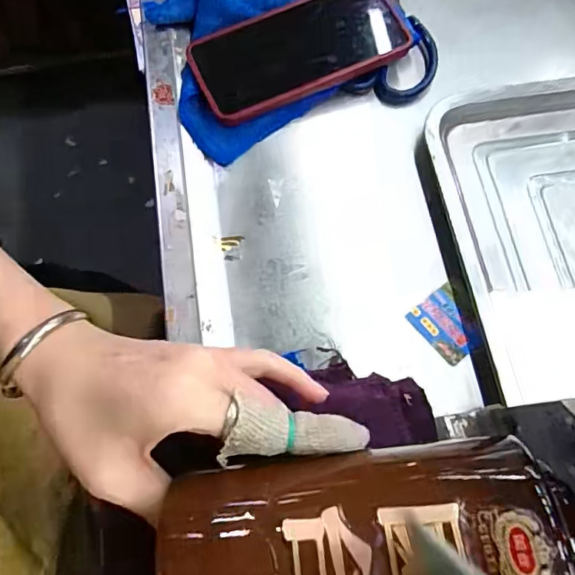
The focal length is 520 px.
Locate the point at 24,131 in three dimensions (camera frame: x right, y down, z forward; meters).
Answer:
(-0.613, -0.363, 1.133)

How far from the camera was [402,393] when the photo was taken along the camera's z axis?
336 mm

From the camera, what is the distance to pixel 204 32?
15.61 inches

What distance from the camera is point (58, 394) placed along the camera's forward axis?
25.2cm

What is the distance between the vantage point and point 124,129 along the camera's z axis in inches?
44.98

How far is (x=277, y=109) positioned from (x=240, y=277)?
5.38 inches

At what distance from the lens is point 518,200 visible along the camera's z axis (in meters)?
0.40

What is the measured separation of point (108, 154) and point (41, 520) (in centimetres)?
98.5

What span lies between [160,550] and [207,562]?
0.84 inches

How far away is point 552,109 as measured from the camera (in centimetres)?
41.4

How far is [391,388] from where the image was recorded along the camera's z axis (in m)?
0.34

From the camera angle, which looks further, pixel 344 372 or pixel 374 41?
pixel 374 41

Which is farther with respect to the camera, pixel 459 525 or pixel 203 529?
pixel 203 529

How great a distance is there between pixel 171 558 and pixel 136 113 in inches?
43.71

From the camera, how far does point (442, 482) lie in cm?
23.2

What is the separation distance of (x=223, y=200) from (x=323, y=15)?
0.18 metres

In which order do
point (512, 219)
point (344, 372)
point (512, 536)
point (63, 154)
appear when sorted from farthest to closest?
point (63, 154), point (512, 219), point (344, 372), point (512, 536)

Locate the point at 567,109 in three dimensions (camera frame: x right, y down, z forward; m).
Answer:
(0.221, -0.142, 0.415)

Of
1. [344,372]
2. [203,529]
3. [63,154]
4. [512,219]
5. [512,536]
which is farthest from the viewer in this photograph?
[63,154]

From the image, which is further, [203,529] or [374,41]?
[374,41]

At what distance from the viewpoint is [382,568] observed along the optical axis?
0.20 metres

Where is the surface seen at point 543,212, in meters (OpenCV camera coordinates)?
(0.189, -0.057, 0.394)

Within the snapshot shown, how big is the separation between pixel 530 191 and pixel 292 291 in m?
0.20
